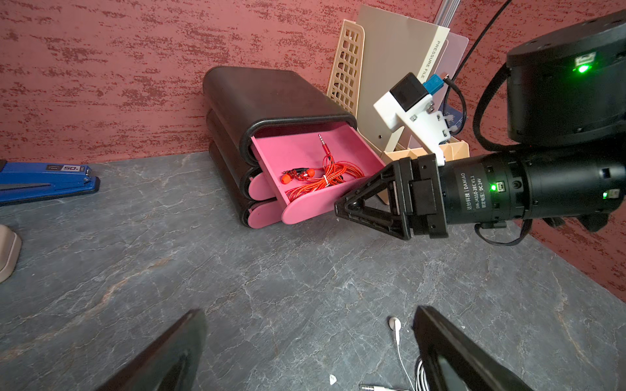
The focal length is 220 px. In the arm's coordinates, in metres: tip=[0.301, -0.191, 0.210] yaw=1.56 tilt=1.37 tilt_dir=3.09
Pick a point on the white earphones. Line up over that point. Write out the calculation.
White earphones: pixel (394, 326)
Where the gripper would land: below the picture
Gap right in the picture ≈ 0.158 m
Gap up in the picture ≈ 0.085 m
Picture right, in the arm's axes = (cos(yaw), sin(yaw)) = (cos(1.56), sin(1.56)) = (0.011, 1.000)
Picture up, in the arm's axes = (-sin(yaw), cos(yaw)) = (-1.000, 0.011)
Move = gap right × picture right + gap up × picture up = 0.158 × (0.011, 1.000) + 0.085 × (-1.000, 0.011) = (-0.083, 0.159) m
Target = tip + move = (0.301, -0.191) + (-0.083, 0.159) = (0.218, -0.032) m
Length of the move = √((-0.083)² + 0.159²) = 0.179 m
Lined up before moving (within 0.02 m)? 0.179 ≥ 0.02, so no
